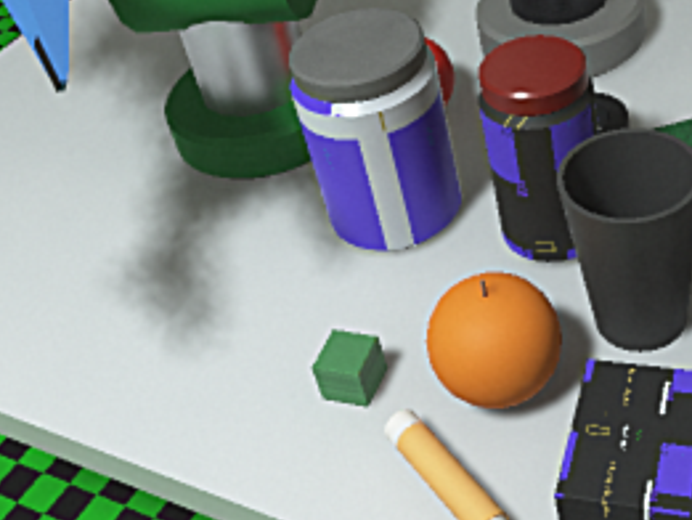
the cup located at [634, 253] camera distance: 52.0 cm.
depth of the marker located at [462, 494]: 52.5 cm.
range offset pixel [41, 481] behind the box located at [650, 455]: 97.2 cm.
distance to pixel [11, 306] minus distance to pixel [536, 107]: 16.0 cm.
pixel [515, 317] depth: 53.8 cm.
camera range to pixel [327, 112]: 61.1 cm.
